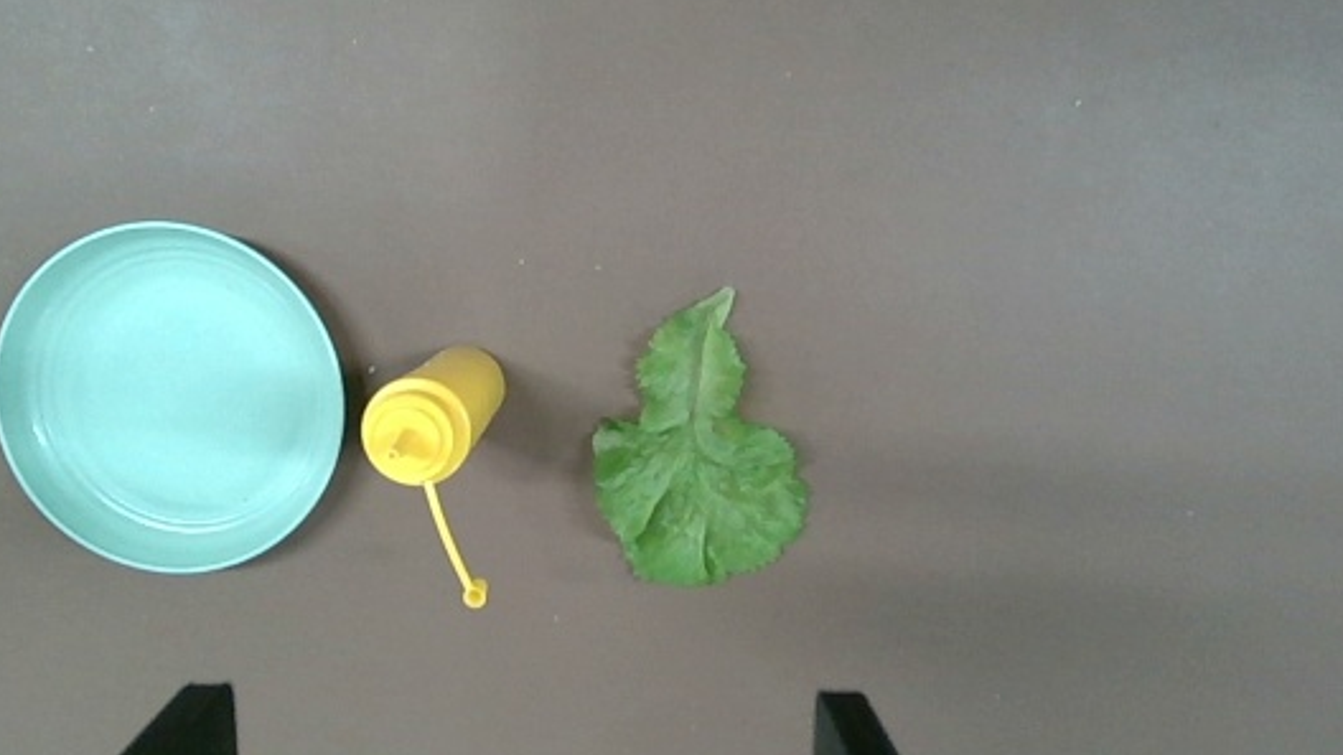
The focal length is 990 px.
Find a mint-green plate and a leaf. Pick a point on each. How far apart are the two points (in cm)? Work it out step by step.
Mint-green plate: pixel (166, 364), depth ≈ 55.9 cm
Leaf: pixel (703, 491), depth ≈ 55.9 cm
Difference in the image plane ≈ 31.4 cm
Depth difference = 55.9 − 55.9 = 0.0 cm
Total distance = √(difference in the image plane² + depth difference²) = √(31.4² + 0.0²) = 31.4 cm
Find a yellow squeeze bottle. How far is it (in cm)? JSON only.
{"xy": [426, 420], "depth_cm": 41.2}
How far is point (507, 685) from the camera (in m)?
0.588
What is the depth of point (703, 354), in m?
0.547
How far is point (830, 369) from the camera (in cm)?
55.7
